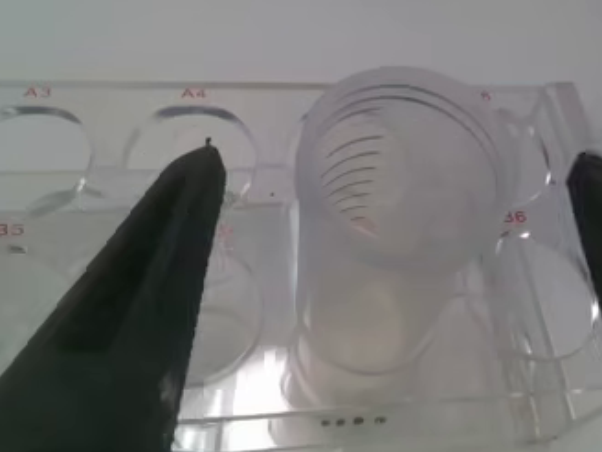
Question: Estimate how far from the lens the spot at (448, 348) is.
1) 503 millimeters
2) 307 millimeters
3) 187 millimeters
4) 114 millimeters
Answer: 3)

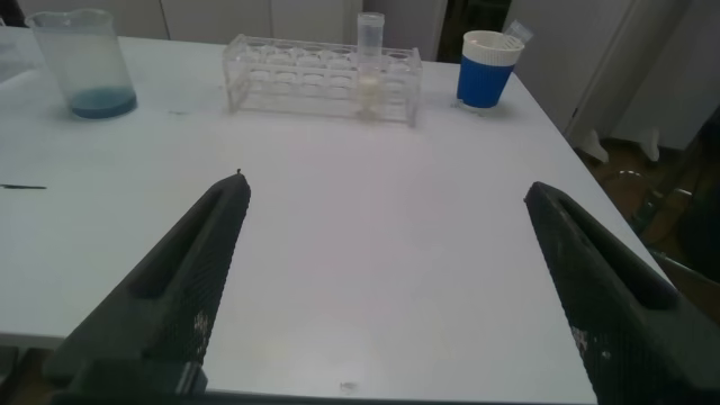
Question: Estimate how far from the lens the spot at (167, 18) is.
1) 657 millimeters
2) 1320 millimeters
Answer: 2)

